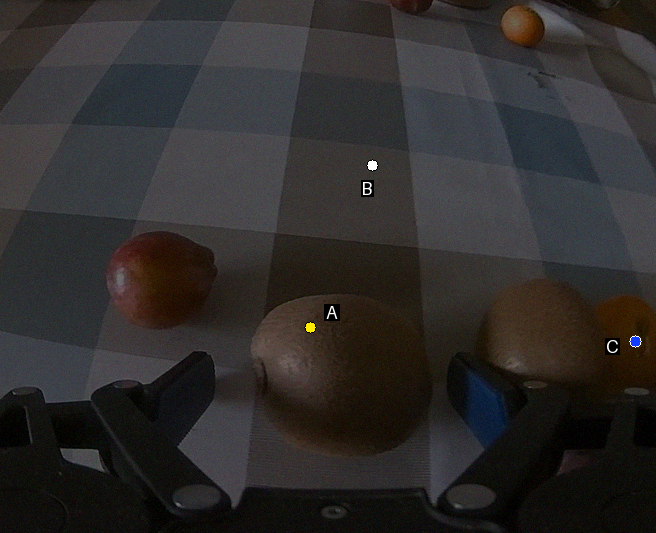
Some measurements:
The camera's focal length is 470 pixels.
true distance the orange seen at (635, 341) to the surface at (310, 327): 12.5 cm
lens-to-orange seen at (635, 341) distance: 14.8 cm
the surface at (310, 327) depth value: 12.4 cm
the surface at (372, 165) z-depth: 22.8 cm
